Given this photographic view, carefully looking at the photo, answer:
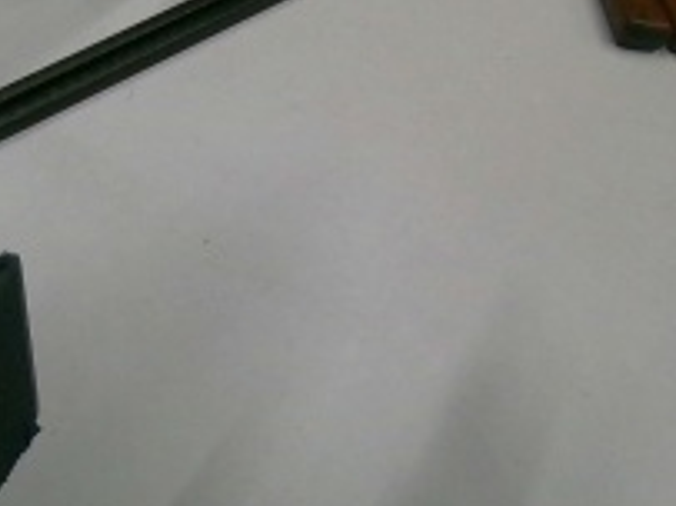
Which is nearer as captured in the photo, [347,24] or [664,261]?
[664,261]

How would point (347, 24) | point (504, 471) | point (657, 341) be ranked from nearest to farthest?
point (504, 471) < point (657, 341) < point (347, 24)

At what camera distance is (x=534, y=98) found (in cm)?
21.4

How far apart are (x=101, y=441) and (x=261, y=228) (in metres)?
0.060

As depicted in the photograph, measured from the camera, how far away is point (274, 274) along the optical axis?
0.163 metres

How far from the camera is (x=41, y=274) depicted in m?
0.153

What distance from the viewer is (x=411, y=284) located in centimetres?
16.7

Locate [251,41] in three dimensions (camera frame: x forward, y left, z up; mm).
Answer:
(208, 25, 62)

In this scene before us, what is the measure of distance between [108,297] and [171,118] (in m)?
0.056

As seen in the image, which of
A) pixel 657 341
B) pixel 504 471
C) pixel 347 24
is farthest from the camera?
pixel 347 24

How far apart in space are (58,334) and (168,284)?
2.5 centimetres

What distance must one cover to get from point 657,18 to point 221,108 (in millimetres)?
144

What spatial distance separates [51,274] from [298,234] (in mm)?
55

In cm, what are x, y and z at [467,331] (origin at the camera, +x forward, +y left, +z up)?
(16.3, -2.9, -1.7)

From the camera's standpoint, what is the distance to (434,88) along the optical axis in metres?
0.210

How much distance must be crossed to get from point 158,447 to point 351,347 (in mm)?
45

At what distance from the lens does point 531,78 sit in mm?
220

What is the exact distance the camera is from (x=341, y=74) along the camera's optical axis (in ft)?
0.677

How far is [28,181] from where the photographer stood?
0.548 ft

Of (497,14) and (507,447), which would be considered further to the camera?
(497,14)

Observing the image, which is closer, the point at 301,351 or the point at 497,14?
the point at 301,351

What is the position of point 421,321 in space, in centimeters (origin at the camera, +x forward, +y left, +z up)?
(16.2, -1.8, -1.5)

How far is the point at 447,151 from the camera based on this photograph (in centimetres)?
19.5
